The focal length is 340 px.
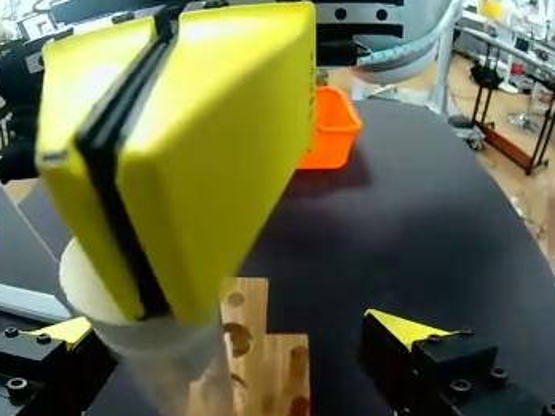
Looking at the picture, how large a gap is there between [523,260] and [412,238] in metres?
0.150

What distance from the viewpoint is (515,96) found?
3.188 meters

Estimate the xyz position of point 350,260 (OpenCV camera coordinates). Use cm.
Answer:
(7.3, 5.2, 32.9)

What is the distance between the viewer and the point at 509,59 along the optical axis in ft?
10.321

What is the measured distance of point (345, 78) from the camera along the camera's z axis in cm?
304.6

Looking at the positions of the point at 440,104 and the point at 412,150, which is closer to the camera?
the point at 412,150

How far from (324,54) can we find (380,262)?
0.258 metres

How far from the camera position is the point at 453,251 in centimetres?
33.6

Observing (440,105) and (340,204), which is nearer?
(340,204)

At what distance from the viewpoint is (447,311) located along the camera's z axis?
0.278m

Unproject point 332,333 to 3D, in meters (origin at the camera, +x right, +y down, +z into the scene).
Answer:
(0.048, 0.105, 0.267)

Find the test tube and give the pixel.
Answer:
[188,384]

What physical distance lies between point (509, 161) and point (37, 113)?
266.6cm

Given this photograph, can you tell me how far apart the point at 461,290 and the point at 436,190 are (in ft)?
0.541

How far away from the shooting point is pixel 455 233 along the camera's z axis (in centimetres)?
35.6

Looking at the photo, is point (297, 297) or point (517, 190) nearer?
point (297, 297)

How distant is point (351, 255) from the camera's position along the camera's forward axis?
1.098 feet

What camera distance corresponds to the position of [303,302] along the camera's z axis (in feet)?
0.959
